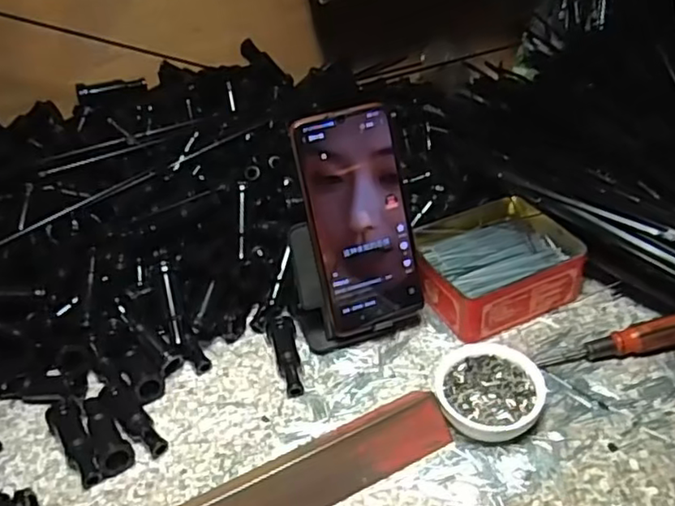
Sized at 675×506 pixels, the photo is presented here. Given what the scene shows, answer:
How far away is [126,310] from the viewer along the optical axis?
0.519m

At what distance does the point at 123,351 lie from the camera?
1.681 feet

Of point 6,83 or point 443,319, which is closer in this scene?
point 443,319

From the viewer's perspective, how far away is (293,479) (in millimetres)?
407

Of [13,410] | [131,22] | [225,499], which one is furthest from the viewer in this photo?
[131,22]

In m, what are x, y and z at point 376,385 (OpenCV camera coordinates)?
(0.030, 0.100, 0.485)

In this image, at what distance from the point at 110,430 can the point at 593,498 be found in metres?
0.327

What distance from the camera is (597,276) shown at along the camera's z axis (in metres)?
0.550

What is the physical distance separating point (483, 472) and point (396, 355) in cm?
11.8

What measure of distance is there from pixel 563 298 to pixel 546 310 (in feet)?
0.060

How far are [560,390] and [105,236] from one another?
38.8 centimetres

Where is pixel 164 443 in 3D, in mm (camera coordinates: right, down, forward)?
(-122, 135, 453)

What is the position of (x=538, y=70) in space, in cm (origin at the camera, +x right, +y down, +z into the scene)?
(19.9, -18.0, 63.6)

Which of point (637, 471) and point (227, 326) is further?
point (227, 326)

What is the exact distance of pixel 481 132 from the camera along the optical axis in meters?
0.621

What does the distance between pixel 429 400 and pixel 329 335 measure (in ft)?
0.335

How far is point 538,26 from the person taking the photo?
0.725m

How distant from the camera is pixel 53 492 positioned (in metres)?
0.435

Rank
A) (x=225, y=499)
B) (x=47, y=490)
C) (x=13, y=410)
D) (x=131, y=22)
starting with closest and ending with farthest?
(x=225, y=499)
(x=47, y=490)
(x=13, y=410)
(x=131, y=22)

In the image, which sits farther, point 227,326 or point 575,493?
point 227,326

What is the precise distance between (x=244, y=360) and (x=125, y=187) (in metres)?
0.189

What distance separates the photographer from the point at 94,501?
1.403 ft

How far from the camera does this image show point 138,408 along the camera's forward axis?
46.6 cm
